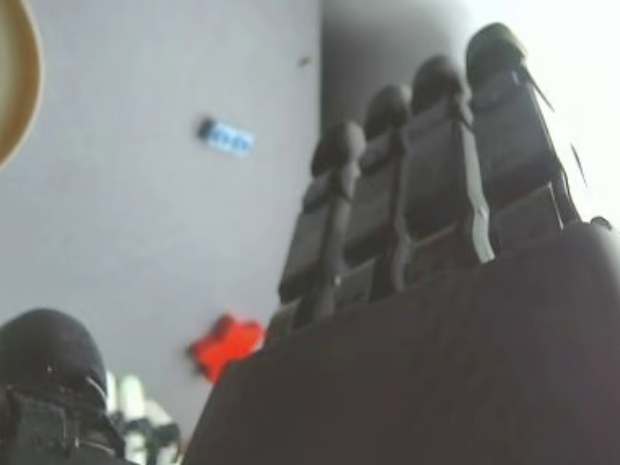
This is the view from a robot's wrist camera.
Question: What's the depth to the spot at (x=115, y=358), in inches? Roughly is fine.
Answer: Approximately 16 inches.

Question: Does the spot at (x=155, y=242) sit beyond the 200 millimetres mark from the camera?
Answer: yes

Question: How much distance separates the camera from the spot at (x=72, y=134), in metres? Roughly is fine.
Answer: Around 0.31 metres.

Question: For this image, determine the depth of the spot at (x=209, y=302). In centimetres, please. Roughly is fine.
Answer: 44 centimetres, roughly.

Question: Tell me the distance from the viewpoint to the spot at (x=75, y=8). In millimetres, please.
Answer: Roughly 281 millimetres.

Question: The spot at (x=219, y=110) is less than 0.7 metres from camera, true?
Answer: yes

